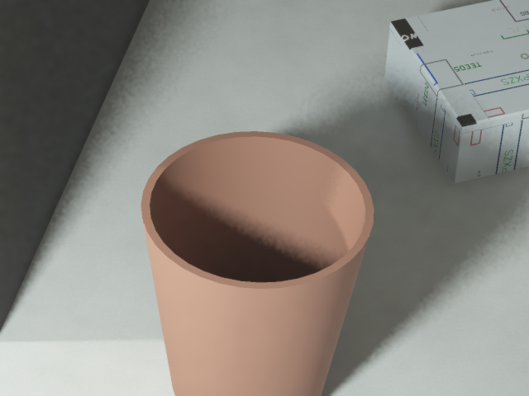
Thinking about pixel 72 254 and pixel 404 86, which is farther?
pixel 404 86

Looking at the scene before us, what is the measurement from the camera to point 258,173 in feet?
2.677

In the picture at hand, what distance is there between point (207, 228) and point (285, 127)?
134 mm

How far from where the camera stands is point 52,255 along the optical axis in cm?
88.4

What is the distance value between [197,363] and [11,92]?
0.118 metres

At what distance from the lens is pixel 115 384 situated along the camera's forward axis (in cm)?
83.4

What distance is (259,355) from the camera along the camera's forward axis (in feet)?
2.556

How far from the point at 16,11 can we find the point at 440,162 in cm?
22.3

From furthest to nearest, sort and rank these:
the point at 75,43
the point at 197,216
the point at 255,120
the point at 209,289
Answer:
1. the point at 255,120
2. the point at 75,43
3. the point at 197,216
4. the point at 209,289

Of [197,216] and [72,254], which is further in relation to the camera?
[72,254]

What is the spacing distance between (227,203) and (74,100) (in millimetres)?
110

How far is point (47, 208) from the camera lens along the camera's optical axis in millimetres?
890

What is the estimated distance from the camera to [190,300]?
0.766m

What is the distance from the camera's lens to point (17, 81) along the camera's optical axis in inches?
31.80

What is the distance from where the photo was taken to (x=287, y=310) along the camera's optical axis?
0.761 metres

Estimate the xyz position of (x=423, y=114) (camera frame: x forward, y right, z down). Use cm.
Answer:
(94.1, 6.7, -3.5)

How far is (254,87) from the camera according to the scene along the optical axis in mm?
966

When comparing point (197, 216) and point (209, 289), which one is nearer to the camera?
point (209, 289)

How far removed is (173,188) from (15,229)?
3.05 inches

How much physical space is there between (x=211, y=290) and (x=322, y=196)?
74mm

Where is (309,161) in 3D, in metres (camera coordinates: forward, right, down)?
(0.807, 0.016, -0.013)

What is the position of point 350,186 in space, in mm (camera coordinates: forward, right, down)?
(795, 31, -4)

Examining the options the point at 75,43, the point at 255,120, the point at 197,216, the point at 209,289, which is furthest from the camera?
the point at 255,120
